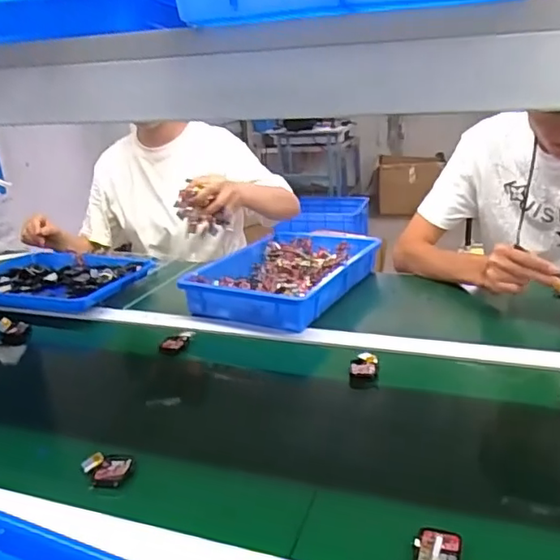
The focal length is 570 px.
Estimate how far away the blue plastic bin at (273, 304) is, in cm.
106.9
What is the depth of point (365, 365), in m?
0.755
